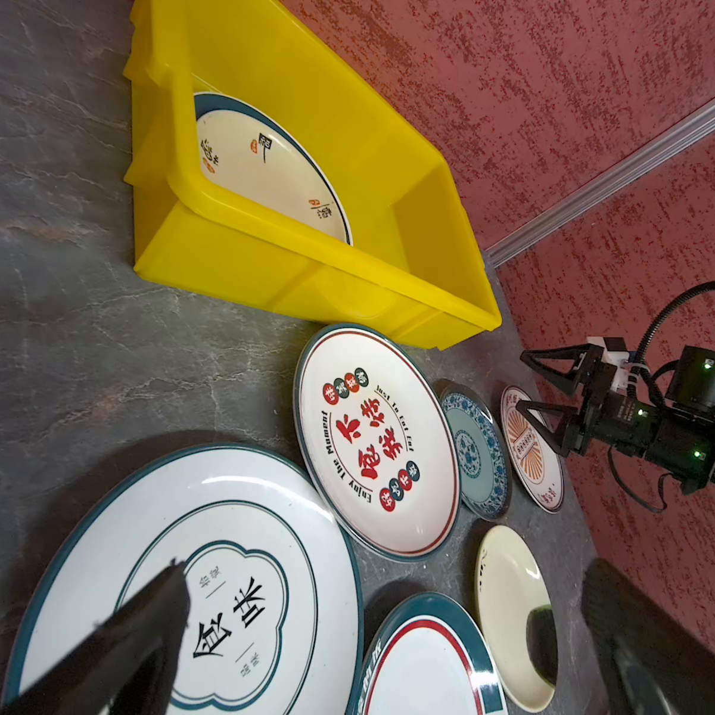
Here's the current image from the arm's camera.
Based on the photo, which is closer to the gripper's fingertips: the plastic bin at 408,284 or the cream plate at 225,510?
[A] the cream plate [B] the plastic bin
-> A
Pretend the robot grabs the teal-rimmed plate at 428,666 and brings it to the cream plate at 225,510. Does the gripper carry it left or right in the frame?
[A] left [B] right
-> A
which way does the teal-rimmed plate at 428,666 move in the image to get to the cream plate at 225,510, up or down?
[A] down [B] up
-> B
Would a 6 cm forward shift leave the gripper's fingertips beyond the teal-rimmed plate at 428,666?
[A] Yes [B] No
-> B
